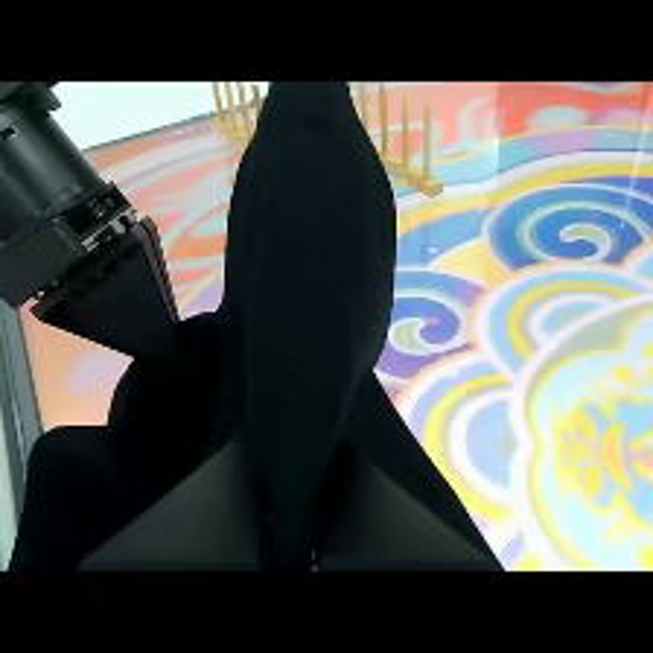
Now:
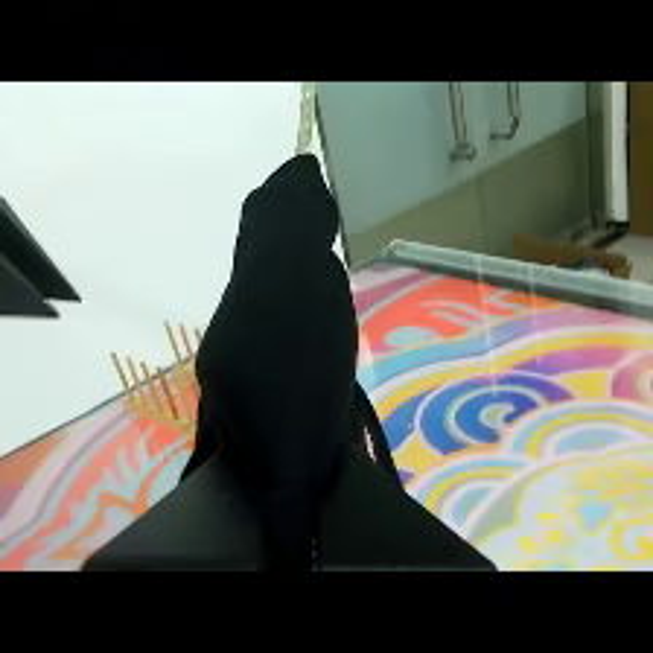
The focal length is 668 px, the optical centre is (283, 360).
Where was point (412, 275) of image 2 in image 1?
out of view
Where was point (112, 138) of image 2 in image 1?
out of view
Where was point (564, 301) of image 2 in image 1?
out of view
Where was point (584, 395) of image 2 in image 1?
out of view
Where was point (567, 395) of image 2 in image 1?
out of view
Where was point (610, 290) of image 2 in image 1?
out of view
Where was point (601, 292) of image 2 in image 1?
out of view
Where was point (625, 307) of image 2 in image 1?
out of view
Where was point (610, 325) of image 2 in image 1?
out of view
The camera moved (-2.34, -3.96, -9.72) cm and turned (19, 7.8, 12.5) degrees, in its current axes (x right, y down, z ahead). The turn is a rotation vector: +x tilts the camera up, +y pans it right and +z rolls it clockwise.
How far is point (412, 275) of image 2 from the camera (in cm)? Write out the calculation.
Match in image 1: out of view, so can't triangulate
Estimated depth: about 134.5 cm
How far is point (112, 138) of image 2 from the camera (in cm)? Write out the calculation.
Match in image 1: out of view, so can't triangulate
Estimated depth: about 105.5 cm
